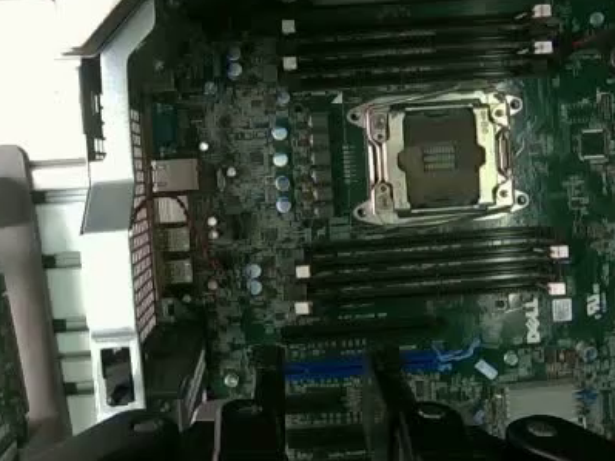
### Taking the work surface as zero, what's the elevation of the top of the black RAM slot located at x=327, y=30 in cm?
around 1.8 cm

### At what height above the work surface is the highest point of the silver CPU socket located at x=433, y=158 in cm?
around 1.9 cm

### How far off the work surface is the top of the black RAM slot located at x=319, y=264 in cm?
around 1.8 cm

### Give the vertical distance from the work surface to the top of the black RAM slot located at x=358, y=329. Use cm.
around 1.9 cm

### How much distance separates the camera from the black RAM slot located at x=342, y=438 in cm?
around 35.6 cm

